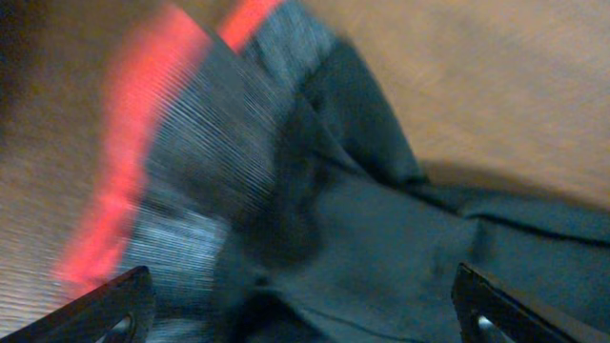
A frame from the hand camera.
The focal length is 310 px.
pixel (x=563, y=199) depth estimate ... 22.7 centimetres
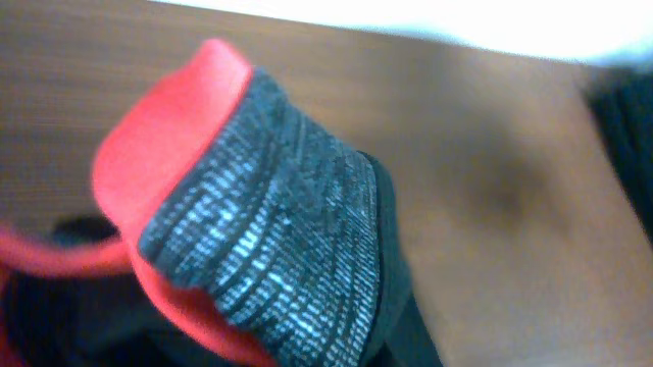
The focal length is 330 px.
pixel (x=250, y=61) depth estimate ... 33.2 centimetres
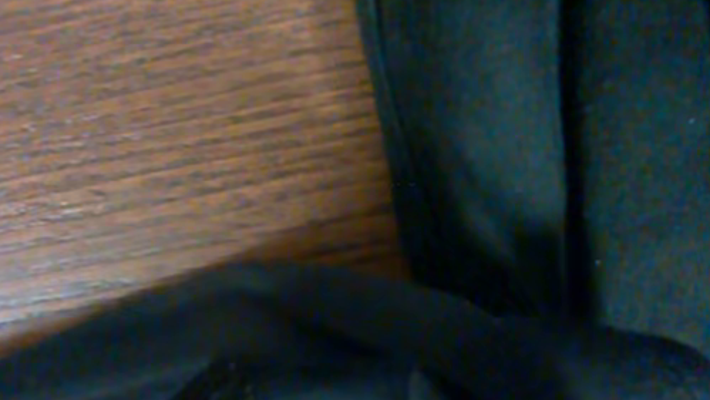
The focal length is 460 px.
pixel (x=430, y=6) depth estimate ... 9.0 centimetres
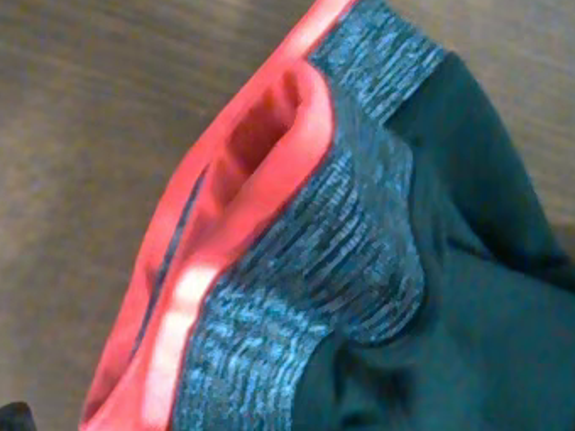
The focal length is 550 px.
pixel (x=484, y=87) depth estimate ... 22.8 centimetres
